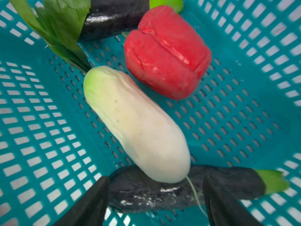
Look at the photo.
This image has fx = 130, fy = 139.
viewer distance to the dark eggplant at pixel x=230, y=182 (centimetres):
10.9
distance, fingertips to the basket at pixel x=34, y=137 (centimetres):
11.6
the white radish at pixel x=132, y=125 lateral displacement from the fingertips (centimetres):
1.7 to the left
